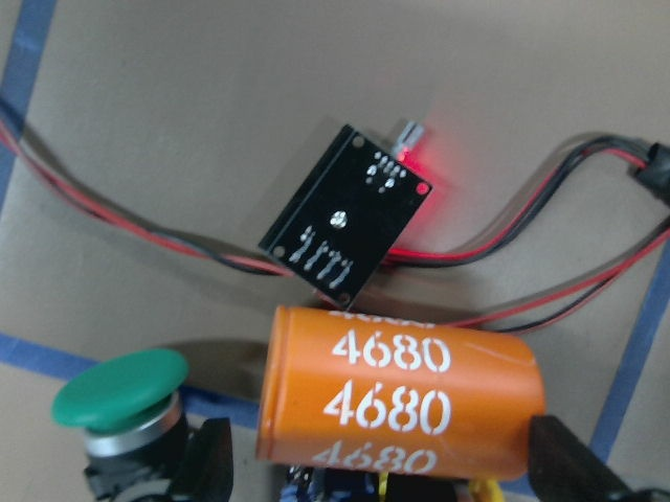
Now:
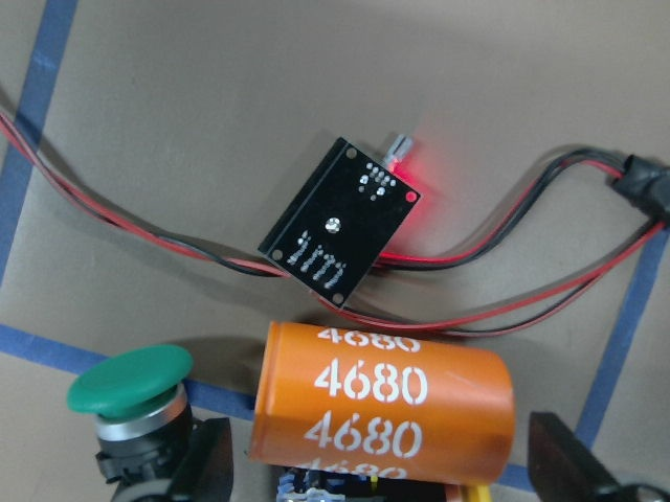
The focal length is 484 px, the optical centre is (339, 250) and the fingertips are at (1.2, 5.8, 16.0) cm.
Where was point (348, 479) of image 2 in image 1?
[355, 490]
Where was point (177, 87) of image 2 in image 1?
[170, 71]
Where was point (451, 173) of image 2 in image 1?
[465, 162]
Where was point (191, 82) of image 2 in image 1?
[185, 65]
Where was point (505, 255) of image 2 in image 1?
[521, 251]
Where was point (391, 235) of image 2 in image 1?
[400, 230]
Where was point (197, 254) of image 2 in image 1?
[193, 251]
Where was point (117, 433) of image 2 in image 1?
[107, 448]
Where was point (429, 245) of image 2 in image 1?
[441, 240]
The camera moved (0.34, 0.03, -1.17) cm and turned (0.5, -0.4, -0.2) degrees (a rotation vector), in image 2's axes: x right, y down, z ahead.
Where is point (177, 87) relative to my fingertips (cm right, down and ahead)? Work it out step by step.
Same point in image 1: (170, 71)
Lens distortion: small
Without the rotation = (170, 71) rotated by (-0.5, 0.4, 0.2) degrees = (175, 76)
Disparity in y = 76 - 87 = -11 px
Pixels from centre = 76 - 250 = -174 px
Depth = (focal length * move down - pixels from centre * move ahead) / disparity = (484 * 0.03 - (-174) * (-1.17)) / (-11) = (14.52 - 203.58) / (-11) = -189.06 / (-11) = 17.2 cm
Right of the camera = (x - centre x) * depth / focal length = (177 - 339) * 17.2 / 484 = -5.8 cm
Down from the camera = (y - centre y) * depth / focal length = (87 - 250) * 17.2 / 484 = -5.8 cm
Offset = (right, down, depth) - fingertips = (-5.8, -5.8, 17.2) - (1.2, 5.8, 16.0) = (-7.0, -11.6, 1.2) cm
Is that point where the fingertips would close? no
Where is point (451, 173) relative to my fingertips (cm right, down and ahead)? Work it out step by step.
Same point in image 1: (465, 162)
Lens distortion: small
Without the rotation = (465, 162) rotated by (-0.5, 0.4, 0.2) degrees = (469, 167)
Disparity in x = 469 - 451 = 18 px
Pixels from centre = 469 - 339 = 130 px
Depth = (focal length * move right - pixels from centre * move ahead) / disparity = (484 * 0.34 - 130 * (-1.17)) / 18 = (164.56 - (-152.1)) / 18 = 316.66 / 18 = 17.6 cm
Right of the camera = (x - centre x) * depth / focal length = (451 - 339) * 17.6 / 484 = 4.1 cm
Down from the camera = (y - centre y) * depth / focal length = (173 - 250) * 17.6 / 484 = -2.8 cm
Offset = (right, down, depth) - fingertips = (4.1, -2.8, 17.6) - (1.2, 5.8, 16.0) = (2.9, -8.6, 1.6) cm
Is that point where the fingertips would close? no
